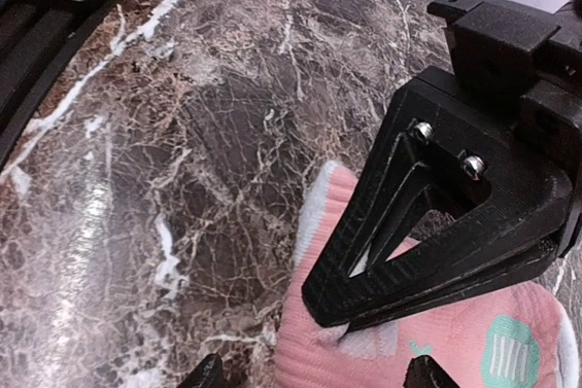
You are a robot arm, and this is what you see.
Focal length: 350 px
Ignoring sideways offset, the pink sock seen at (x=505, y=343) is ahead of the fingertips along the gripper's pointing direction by 4.6 cm.
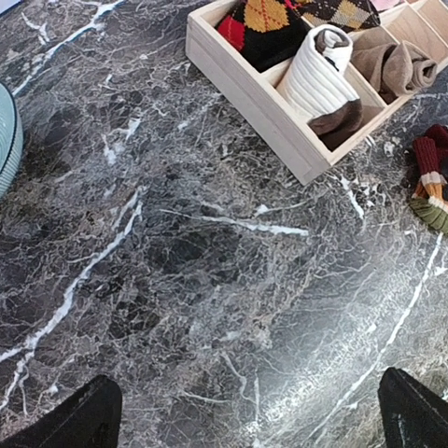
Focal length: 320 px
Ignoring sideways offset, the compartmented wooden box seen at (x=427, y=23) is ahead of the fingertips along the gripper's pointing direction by 26.8 cm.
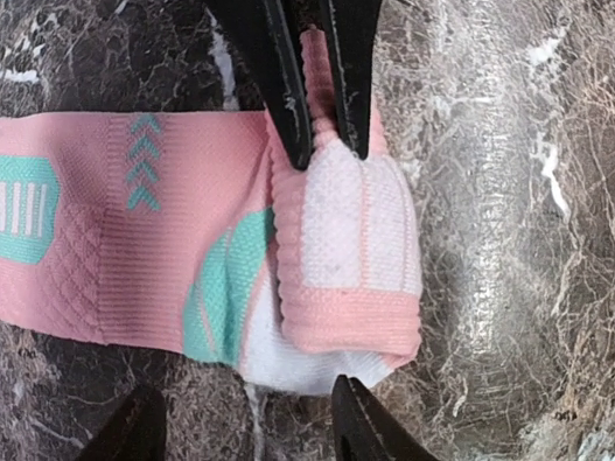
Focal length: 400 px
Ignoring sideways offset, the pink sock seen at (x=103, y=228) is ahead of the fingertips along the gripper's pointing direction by 6.1 cm.
